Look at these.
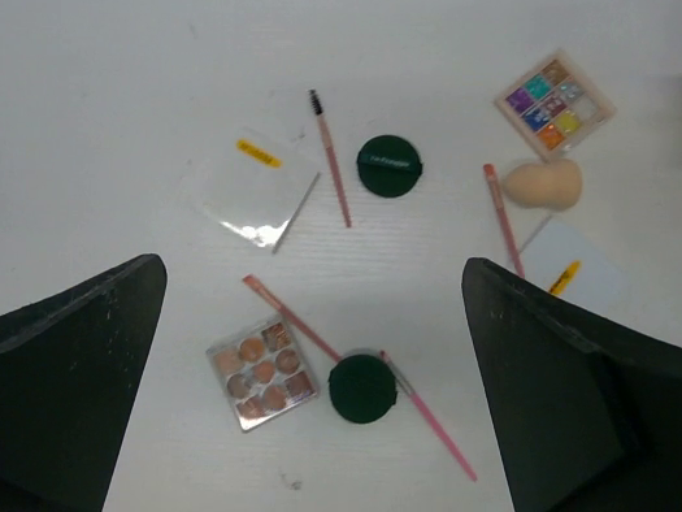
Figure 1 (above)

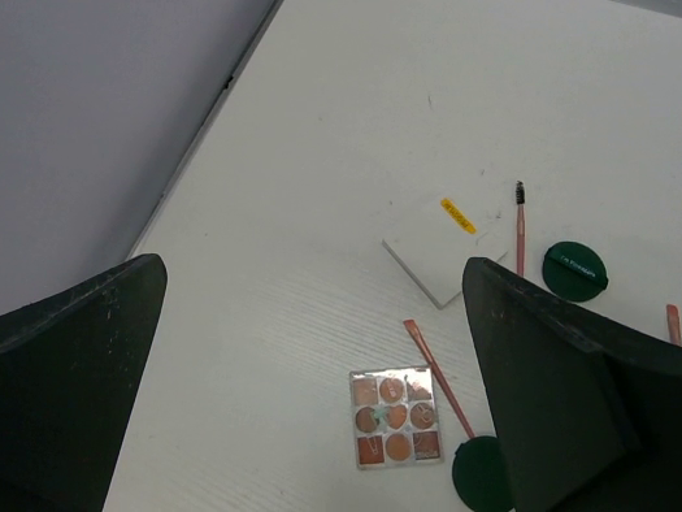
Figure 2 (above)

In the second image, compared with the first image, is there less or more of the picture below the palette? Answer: Less
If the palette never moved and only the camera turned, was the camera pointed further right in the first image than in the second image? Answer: No
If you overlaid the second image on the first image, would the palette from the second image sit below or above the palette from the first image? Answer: Below
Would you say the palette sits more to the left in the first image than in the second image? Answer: No
